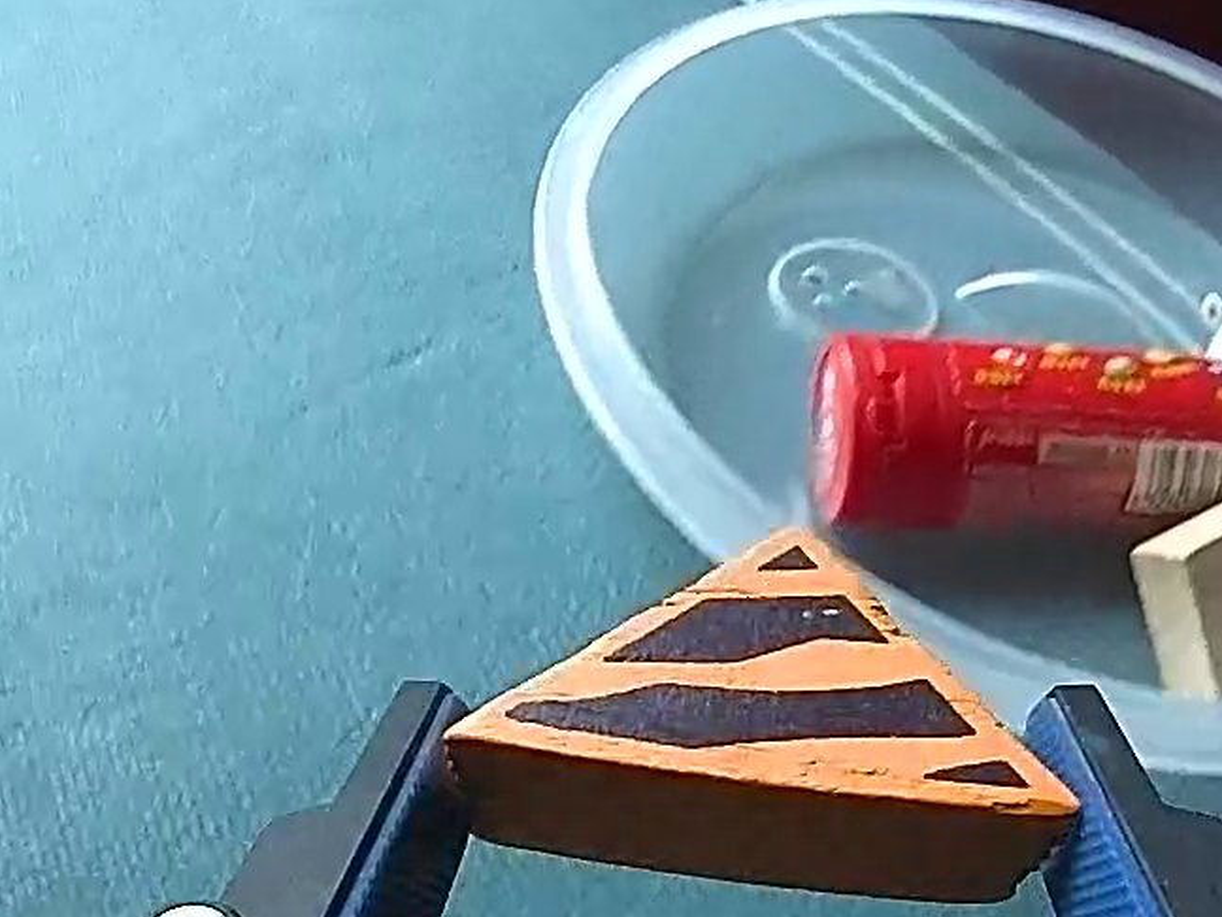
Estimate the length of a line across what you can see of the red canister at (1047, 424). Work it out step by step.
True size ≈ 3.4 cm
Endpoints: (1041, 527), (1052, 342)
Apparent size = √((1052 − 1041)² + (527 − 342)²) = 185 px
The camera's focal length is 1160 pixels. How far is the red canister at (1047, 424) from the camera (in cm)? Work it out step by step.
Depth = focal length × true size / apparent size = 1160 × 3.4 / 185 = 21.3 cm
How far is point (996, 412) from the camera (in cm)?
19.8
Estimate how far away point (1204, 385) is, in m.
0.209
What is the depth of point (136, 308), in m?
0.227
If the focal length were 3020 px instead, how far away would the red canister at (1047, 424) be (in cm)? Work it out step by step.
Depth = focal length × true size / apparent size = 3020 × 3.4 / 185 = 55.5 cm
